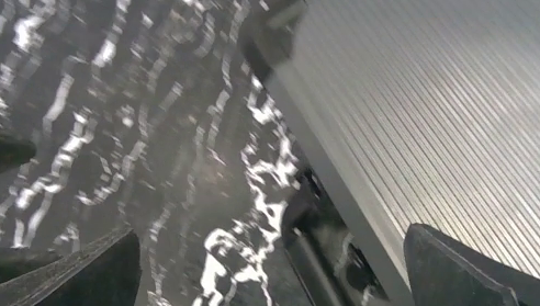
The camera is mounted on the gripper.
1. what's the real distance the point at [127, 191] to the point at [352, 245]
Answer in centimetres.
Roughly 20.5 cm in a straight line.
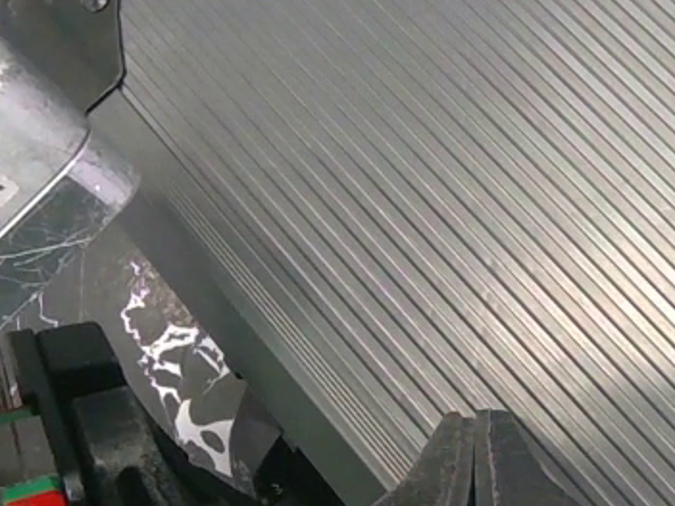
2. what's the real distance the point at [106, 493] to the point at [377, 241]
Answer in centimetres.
Roughly 6.6 cm in a straight line.
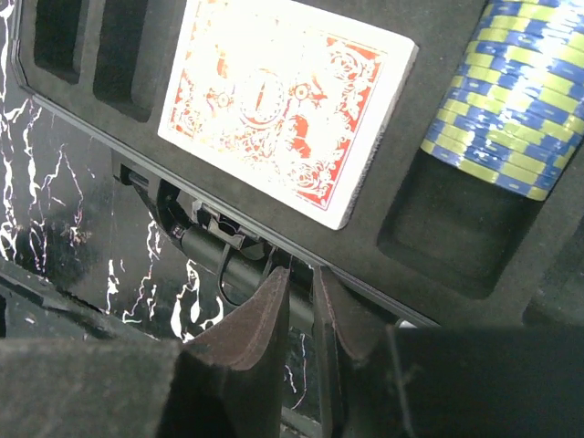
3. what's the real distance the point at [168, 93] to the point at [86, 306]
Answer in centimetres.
Roughly 22.2 cm in a straight line.
